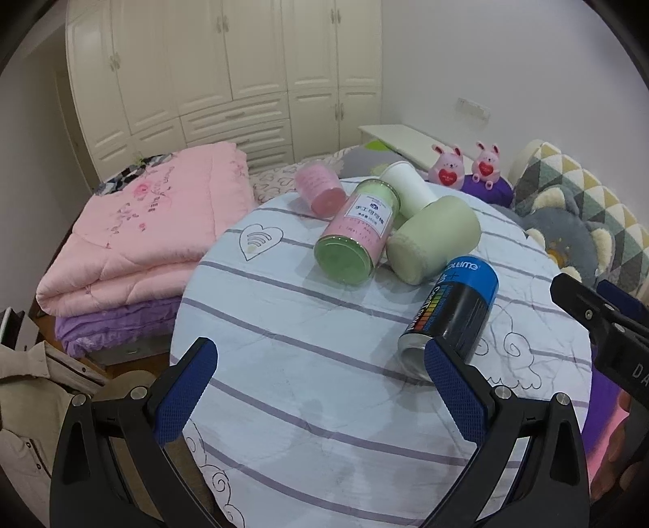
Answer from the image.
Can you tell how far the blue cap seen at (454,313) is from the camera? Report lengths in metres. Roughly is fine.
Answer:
0.17
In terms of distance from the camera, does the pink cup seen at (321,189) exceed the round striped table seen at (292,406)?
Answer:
Yes.
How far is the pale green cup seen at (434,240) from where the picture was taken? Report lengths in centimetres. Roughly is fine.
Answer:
24
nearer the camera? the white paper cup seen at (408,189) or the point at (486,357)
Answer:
point at (486,357)
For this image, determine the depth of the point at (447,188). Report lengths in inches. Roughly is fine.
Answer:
16
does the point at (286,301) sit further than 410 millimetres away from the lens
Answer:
No.
